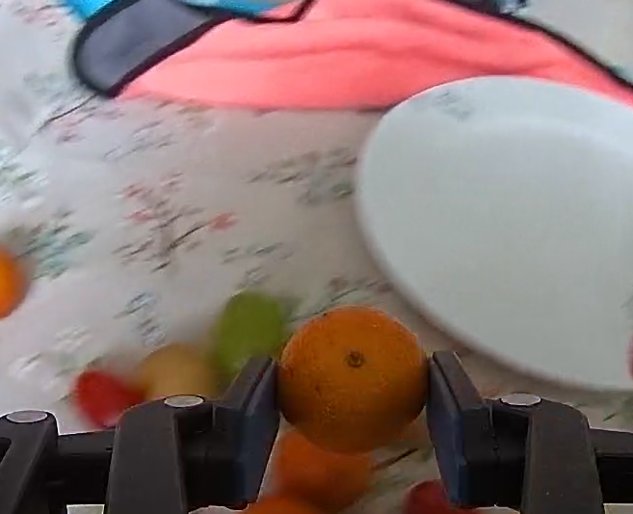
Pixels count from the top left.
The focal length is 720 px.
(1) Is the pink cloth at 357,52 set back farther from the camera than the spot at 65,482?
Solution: yes
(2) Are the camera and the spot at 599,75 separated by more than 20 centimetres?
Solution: yes
